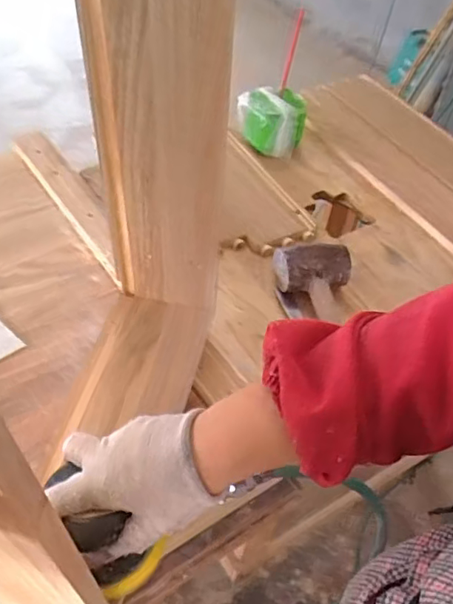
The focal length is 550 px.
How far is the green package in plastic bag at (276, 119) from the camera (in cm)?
96.4
